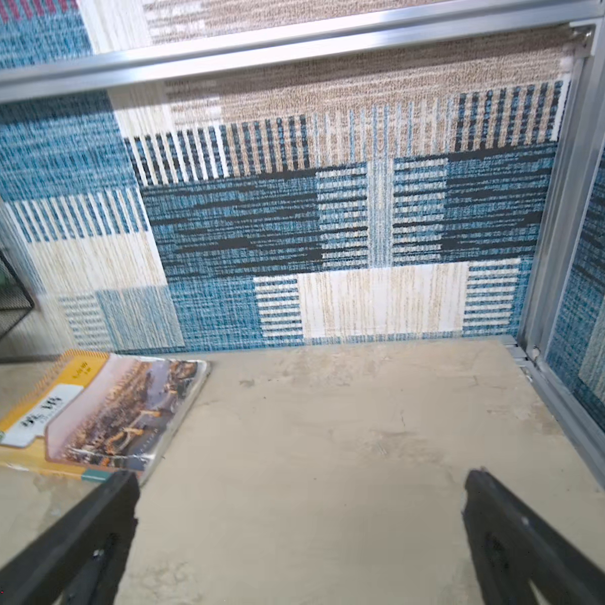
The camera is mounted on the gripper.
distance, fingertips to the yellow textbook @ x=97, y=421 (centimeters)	44.7
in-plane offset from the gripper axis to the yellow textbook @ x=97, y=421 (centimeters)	left by 26.8; down by 24.1
